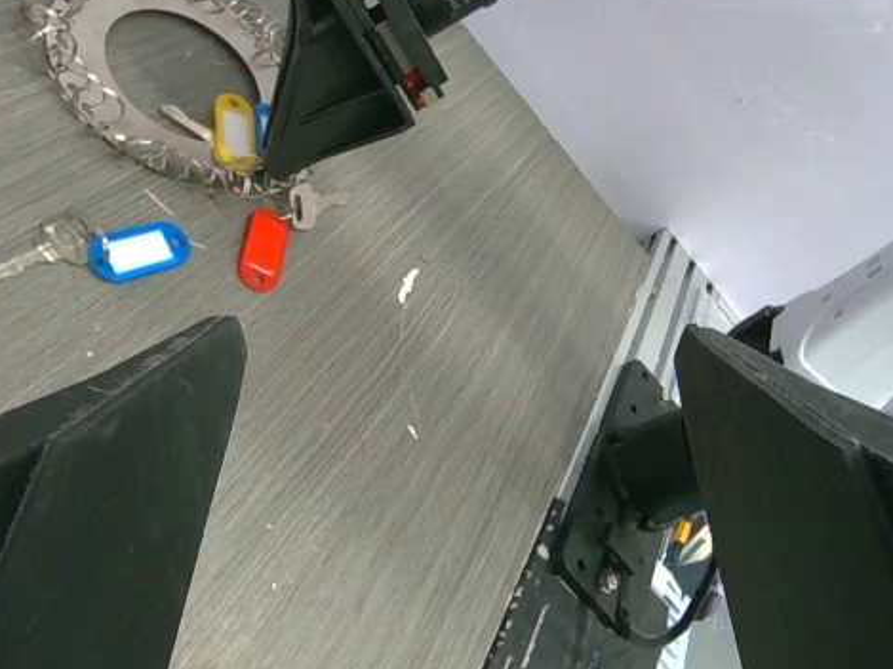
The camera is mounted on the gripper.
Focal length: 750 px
### When the yellow tag at [233, 113] is moved to the silver key at [63, 237], is the motion up or down in the image?
a. down
b. up
a

### The red-tagged key at [263, 256] stays put; if you carried the silver key at [63, 237] there, would you move it right or left across the image?
a. right
b. left
a

### which direction does the yellow tag at [233, 113] need to be dragged to reach the silver key at [63, 237], right or left?
a. left
b. right
a

### To bring the yellow tag at [233, 113] over to the blue tag at [136, 252], does the robot need to move it down or up in the image?
a. down
b. up
a

### Which direction on screen, down or up, brings the red-tagged key at [263, 256] to the yellow tag at [233, 113]?
a. up
b. down
a

